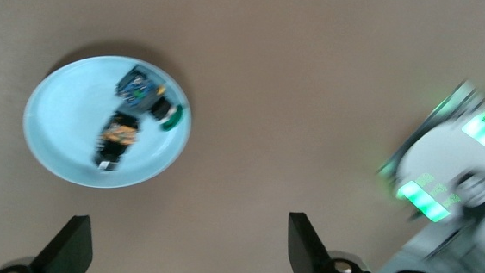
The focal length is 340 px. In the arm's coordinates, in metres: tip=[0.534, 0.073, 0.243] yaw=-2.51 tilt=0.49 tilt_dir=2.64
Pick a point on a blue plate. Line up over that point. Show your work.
Blue plate: at (69, 109)
Where the gripper would land: (153, 41)
Gap right in the picture: about -0.106 m
Gap up in the picture: about -0.071 m
Picture right, in the arm's axes = (cos(yaw), sin(yaw)) = (cos(-2.51), sin(-2.51)) = (-0.807, -0.590)
Picture up, in the arm's axes = (-sin(yaw), cos(yaw)) = (0.590, -0.807)
Move = gap right * picture right + gap up * picture up = -0.106 * (-0.807, -0.590) + (-0.071) * (0.590, -0.807) = (0.044, 0.120) m
Goal = tip + move = (0.534, 0.073) + (0.044, 0.120) = (0.578, 0.193) m
Distance to move = sqrt(0.044^2 + 0.120^2) = 0.128 m
Lined up before moving (within 0.02 m)? 0.128 >= 0.02, so no
